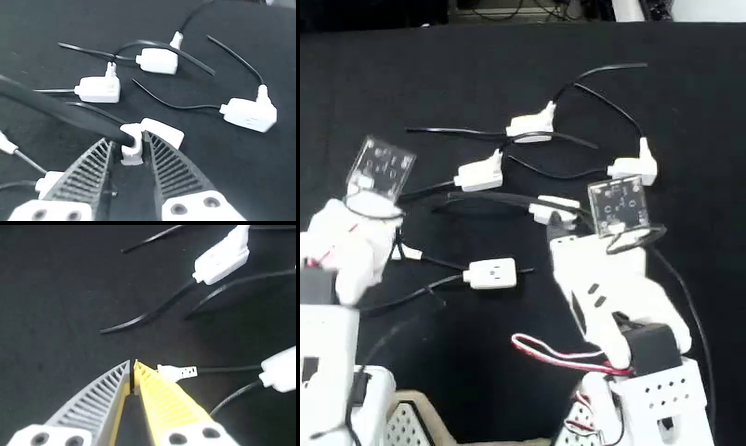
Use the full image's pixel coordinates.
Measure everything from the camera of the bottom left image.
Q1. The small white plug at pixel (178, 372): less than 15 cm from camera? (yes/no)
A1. No

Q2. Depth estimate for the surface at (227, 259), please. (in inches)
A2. 8.4 in

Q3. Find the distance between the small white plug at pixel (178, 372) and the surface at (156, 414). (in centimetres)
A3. 12.6 cm

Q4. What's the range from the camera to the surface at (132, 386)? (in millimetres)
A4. 122 mm

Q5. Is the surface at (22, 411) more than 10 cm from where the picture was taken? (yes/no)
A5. Yes

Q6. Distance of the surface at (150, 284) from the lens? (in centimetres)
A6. 24.9 cm

